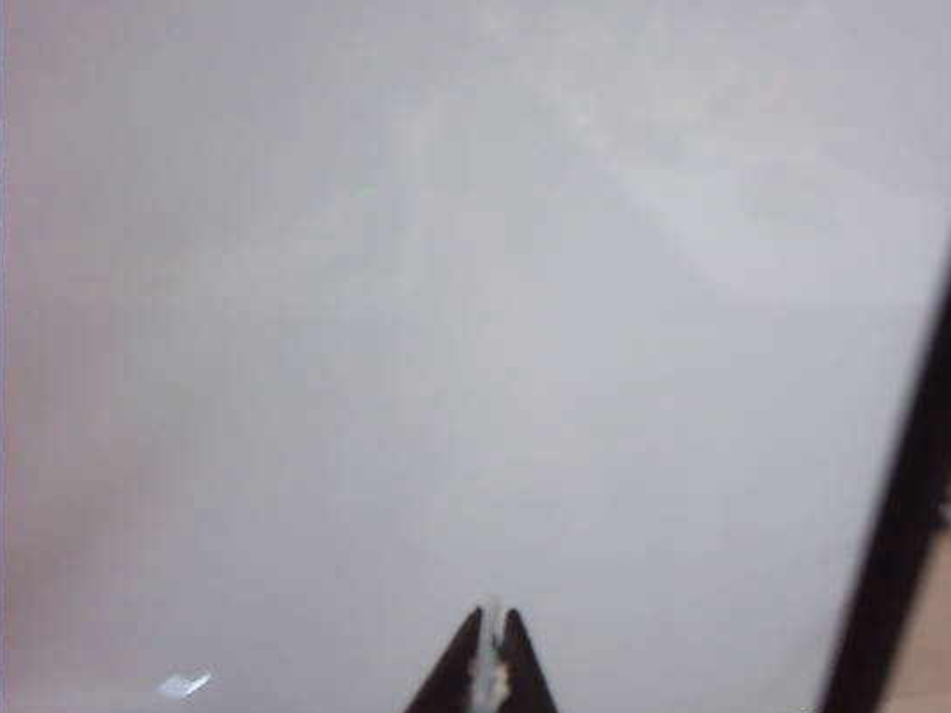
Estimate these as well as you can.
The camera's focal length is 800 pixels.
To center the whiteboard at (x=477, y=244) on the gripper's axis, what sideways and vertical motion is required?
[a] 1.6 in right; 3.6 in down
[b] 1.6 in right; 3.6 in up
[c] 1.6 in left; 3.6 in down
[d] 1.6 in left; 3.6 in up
[c]

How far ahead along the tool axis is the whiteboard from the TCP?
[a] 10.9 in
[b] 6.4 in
[a]

